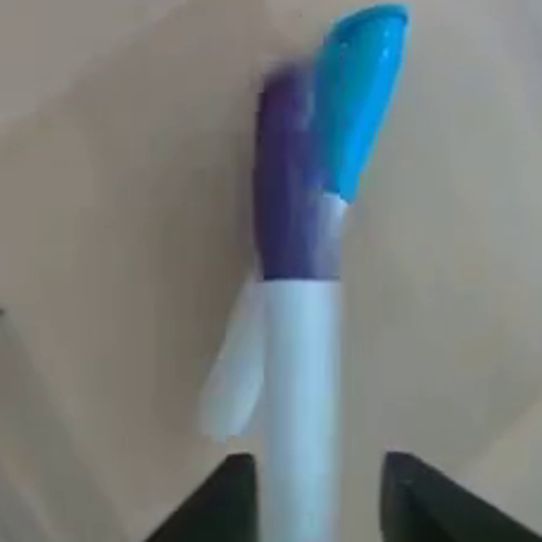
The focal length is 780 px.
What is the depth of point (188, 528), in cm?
8.3
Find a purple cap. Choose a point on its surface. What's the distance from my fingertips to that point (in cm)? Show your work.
Where the fingertips would meet: at (336, 498), depth ≈ 10.9 cm
Purple cap: at (293, 236), depth ≈ 13.8 cm
Forward = object depth - fingertip depth = 13.8 - 10.9 = 2.9 cm
Right of the fingertips ≈ -0.5 cm
Down from the fingertips ≈ -4.2 cm
Distance = √(forward² + right² + down²) = √(2.9² + (-0.5)² + (-4.2)²) = 5.1 cm
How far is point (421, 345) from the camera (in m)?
0.17
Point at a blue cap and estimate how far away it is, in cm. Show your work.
Pixel: (355, 60)
Opposite edges: (316, 87), (385, 106)
Apparent size = √((385 - 316)² + (106 - 87)²) = 72 px
Actual size ≈ 1.3 cm
Depth = focal length × actual size / apparent size = 780 × 1.3 / 72 = 14.1 cm
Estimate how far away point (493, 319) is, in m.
0.17
